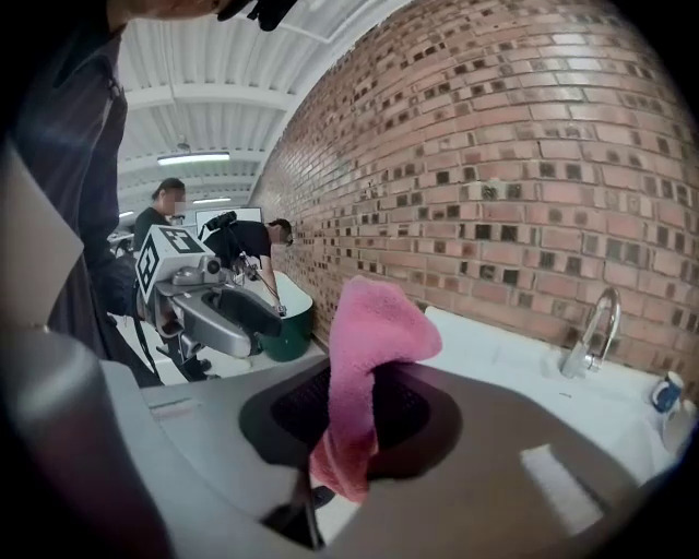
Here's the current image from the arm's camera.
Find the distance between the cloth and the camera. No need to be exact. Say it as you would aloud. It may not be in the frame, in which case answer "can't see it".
Eight centimetres
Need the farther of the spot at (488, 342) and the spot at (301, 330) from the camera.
The spot at (301, 330)
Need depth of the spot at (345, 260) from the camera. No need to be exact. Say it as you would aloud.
One hundred centimetres
